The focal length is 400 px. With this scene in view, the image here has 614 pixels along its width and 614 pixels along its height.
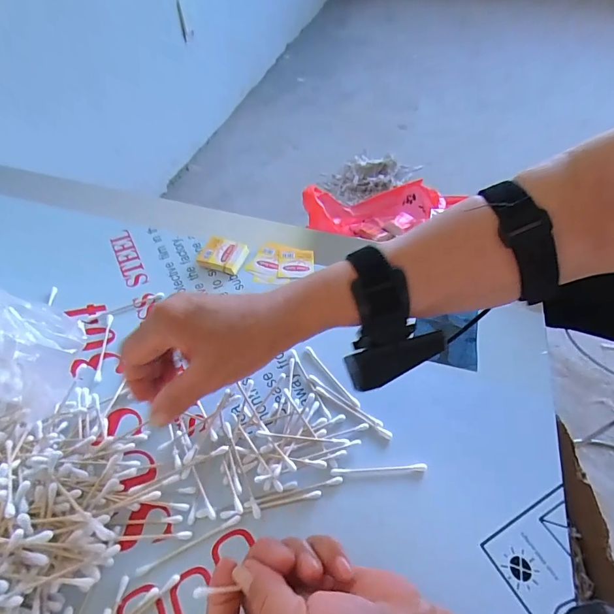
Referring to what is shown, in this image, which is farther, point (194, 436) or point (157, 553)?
point (194, 436)

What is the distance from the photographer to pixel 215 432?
0.318m

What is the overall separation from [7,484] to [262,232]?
14.36 inches

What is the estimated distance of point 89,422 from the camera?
1.059 ft

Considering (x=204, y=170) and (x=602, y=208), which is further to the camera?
(x=204, y=170)

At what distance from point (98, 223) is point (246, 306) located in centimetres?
31.9

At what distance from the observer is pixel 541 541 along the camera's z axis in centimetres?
27.9

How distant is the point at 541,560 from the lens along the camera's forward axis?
0.272 meters

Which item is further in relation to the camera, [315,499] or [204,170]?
[204,170]

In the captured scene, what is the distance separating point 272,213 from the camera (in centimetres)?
142.5

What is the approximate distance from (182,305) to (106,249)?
0.869 ft

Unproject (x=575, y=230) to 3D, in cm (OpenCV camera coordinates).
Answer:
(16.2, -4.6, 24.0)

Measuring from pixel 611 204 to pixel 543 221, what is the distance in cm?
3.6

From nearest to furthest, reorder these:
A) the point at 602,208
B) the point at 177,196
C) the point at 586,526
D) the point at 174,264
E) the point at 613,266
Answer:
the point at 602,208, the point at 613,266, the point at 174,264, the point at 586,526, the point at 177,196

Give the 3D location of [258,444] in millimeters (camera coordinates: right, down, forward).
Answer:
(-38, 107, 310)

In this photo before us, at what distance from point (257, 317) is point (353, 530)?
0.559 feet

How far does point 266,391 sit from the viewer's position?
1.138 ft

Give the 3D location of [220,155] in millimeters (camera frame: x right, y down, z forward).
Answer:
(-305, -533, 1404)

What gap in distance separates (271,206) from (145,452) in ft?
3.964

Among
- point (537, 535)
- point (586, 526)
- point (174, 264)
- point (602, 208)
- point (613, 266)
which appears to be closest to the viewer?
point (602, 208)

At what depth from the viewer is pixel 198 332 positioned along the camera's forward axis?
0.802 ft

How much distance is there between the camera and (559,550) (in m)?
0.276

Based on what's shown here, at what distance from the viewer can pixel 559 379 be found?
0.866 meters
